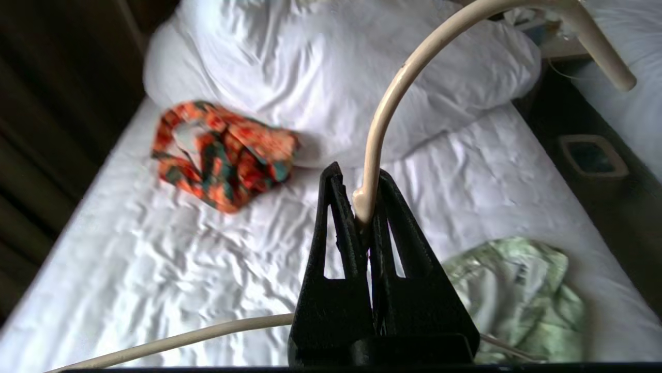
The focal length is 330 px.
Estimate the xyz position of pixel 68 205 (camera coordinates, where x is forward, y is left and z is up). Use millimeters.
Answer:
(1394, 1113, -78)

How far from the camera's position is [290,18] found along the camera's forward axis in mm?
757

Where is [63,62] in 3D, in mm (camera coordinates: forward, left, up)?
(1456, 1180, 549)

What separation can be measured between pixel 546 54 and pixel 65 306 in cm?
165.2

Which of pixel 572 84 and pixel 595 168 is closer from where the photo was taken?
pixel 595 168

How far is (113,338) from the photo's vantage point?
0.590m

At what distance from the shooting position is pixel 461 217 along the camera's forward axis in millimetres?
692

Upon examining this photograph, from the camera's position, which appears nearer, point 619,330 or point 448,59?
point 619,330

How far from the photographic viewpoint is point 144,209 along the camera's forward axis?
31.41 inches

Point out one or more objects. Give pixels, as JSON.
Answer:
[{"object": "hanger", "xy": [385, 103]}]

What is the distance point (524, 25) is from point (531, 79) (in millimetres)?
512

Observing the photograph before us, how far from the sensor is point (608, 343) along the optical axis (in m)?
0.500

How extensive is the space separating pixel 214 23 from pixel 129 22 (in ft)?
1.956

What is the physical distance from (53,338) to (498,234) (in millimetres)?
854

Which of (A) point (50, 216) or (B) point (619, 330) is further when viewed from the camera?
(A) point (50, 216)

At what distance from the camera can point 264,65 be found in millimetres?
766

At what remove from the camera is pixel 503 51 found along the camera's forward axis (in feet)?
2.735

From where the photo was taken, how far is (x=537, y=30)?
125.3 centimetres
